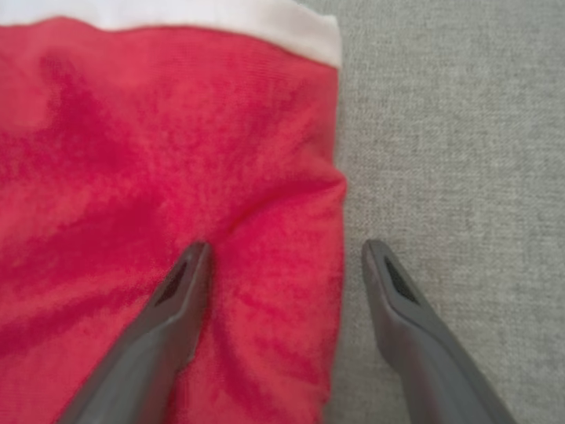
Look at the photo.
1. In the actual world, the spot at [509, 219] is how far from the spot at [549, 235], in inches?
About 0.4 inches.
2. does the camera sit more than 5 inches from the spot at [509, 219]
no
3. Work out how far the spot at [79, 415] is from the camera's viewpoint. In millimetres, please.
Roughly 60 millimetres from the viewpoint.
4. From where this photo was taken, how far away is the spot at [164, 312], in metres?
0.083 metres or so.
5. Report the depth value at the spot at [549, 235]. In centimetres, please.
Somewhere near 9.4 centimetres.
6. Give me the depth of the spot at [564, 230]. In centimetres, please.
Somewhere near 9.4 centimetres.
